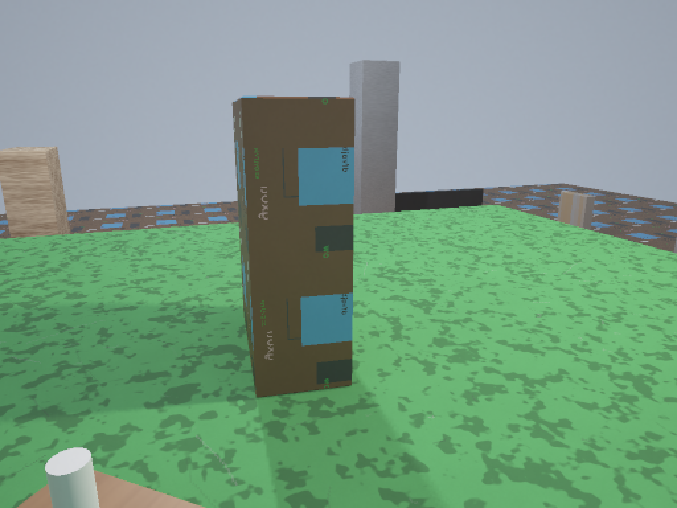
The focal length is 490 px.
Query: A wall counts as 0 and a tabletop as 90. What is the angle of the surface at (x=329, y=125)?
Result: 0°.
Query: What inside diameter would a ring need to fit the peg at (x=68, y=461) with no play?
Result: 8 mm.
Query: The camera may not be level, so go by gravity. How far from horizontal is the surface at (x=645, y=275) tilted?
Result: 0°.
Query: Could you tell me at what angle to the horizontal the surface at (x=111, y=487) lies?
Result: 0°.
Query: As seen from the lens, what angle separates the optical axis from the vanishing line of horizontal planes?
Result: 16°.
